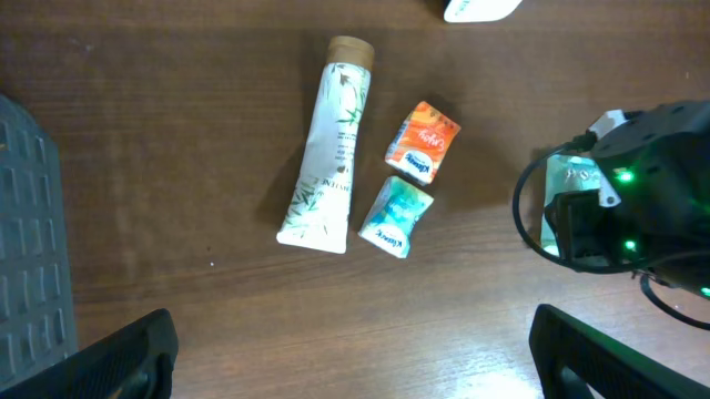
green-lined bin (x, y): Not visible.
